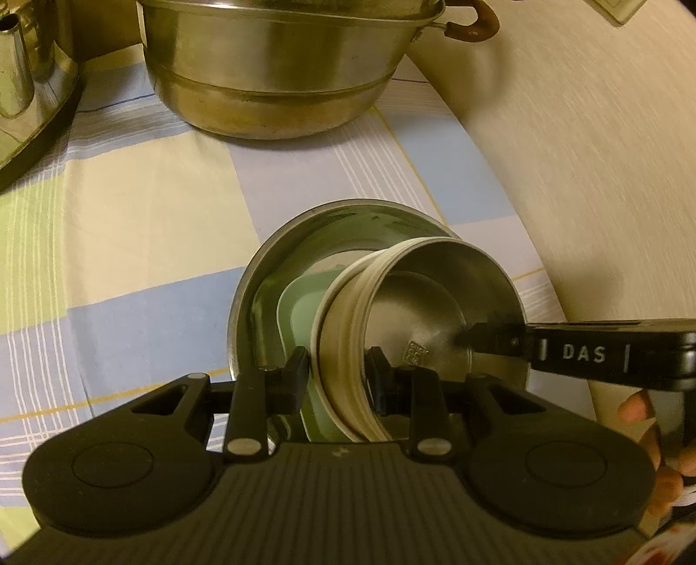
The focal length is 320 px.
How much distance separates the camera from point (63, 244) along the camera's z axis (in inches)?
7.81

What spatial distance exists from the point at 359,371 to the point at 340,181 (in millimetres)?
207

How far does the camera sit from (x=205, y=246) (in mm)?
235

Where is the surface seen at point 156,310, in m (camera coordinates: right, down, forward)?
(-0.133, 0.025, 0.209)

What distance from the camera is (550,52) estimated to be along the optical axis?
0.230 m

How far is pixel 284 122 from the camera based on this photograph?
24.4 centimetres

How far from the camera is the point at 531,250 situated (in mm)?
333

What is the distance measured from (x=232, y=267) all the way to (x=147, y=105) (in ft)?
0.687

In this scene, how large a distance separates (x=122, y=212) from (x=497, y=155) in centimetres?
41.5

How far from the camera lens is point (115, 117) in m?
0.245

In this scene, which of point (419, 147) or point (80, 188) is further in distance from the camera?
point (419, 147)

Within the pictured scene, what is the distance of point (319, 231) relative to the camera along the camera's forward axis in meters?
0.231

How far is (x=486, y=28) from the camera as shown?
0.655 feet

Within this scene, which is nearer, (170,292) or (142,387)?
(142,387)

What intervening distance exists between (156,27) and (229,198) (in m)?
0.160

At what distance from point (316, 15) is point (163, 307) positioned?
22.2 cm

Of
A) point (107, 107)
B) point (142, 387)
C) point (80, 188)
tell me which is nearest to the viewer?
point (142, 387)

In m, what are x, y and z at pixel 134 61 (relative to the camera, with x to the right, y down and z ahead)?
(-0.253, -0.264, 0.272)

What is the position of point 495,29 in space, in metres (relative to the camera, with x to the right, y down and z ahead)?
(0.138, -0.220, 0.201)

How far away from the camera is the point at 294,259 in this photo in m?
0.225

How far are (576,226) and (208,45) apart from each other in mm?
385

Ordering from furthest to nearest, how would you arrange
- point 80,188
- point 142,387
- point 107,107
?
1. point 107,107
2. point 80,188
3. point 142,387

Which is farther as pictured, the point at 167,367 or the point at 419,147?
the point at 419,147
